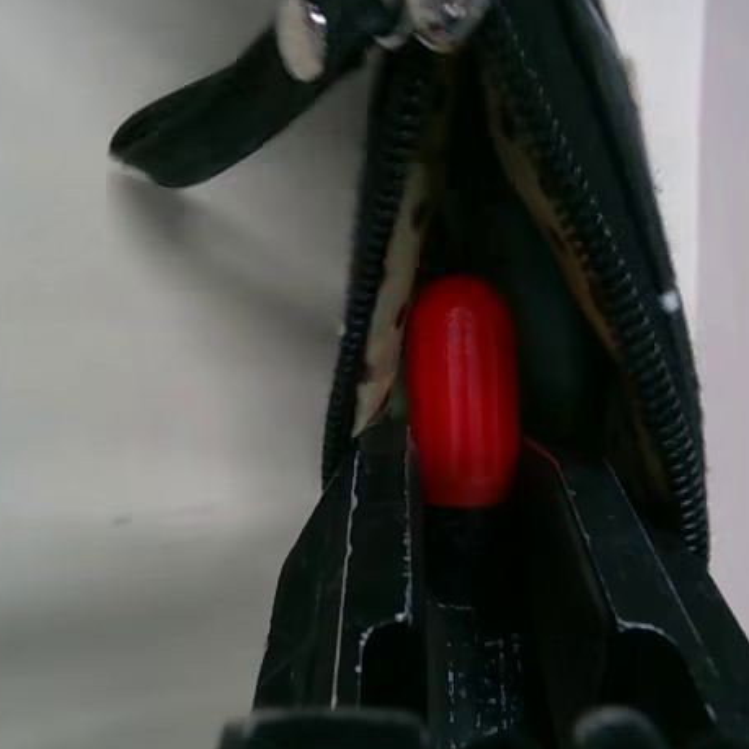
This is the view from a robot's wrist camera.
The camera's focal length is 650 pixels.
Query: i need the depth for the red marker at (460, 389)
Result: 8.6 cm
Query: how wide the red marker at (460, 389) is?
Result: 1.5 cm
